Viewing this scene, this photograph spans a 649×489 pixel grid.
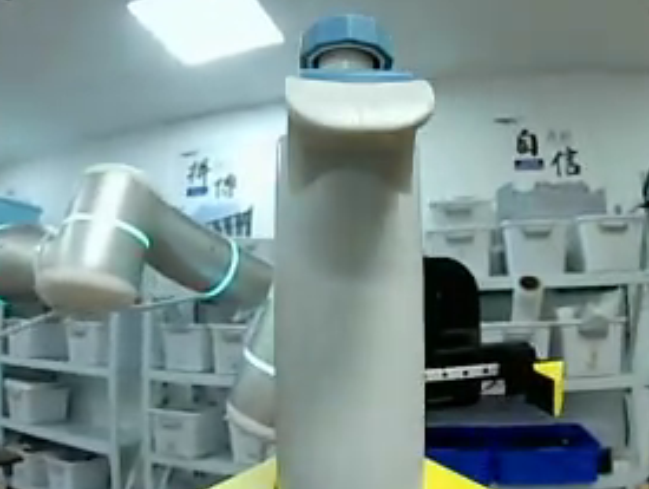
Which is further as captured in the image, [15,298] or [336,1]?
[336,1]

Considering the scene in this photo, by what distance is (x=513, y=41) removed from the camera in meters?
2.33

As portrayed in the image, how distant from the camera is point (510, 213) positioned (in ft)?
8.03

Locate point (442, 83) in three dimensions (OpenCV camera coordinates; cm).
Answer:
(67.0, -93.8, 273.0)

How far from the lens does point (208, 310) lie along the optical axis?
2.85 meters

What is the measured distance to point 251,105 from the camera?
3137 millimetres

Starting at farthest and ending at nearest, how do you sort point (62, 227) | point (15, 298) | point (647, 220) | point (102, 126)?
point (102, 126) → point (647, 220) → point (15, 298) → point (62, 227)

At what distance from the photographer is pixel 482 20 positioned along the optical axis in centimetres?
218.8

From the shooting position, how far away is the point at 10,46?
2290 millimetres

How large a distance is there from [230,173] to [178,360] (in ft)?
4.05

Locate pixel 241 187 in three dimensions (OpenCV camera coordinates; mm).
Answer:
(-504, -349, 3008)

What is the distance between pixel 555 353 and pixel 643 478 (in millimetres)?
677

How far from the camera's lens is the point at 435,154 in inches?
104.52

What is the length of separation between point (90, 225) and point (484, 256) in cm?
176.9

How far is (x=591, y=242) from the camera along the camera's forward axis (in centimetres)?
182.0

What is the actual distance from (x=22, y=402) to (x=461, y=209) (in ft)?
9.31

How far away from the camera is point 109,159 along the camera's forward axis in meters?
3.45

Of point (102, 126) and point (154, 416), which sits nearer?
point (154, 416)

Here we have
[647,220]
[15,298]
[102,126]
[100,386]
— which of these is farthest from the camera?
[102,126]

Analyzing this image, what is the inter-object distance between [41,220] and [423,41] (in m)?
3.15

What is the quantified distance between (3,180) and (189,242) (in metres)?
4.32

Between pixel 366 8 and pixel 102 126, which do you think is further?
pixel 102 126

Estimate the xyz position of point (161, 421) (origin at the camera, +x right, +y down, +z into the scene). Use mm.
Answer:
(-805, 848, 2234)
